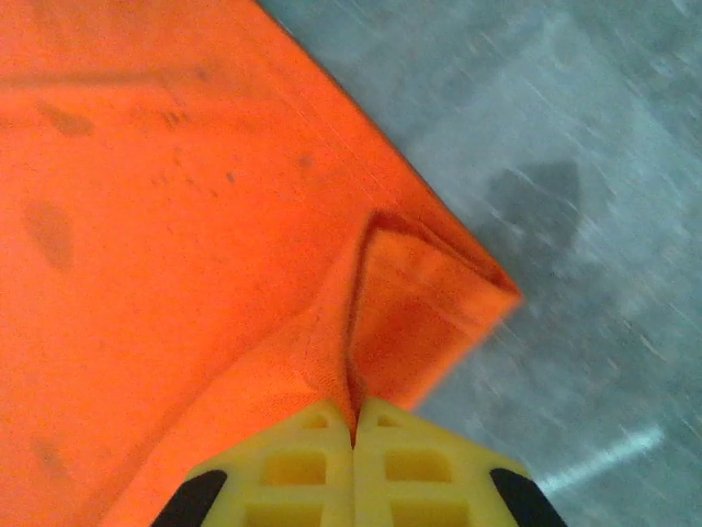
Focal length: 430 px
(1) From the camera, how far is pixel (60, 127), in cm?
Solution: About 21.5cm.
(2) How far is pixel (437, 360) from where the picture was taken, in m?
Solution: About 0.160m.
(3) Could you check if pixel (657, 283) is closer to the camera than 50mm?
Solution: No.
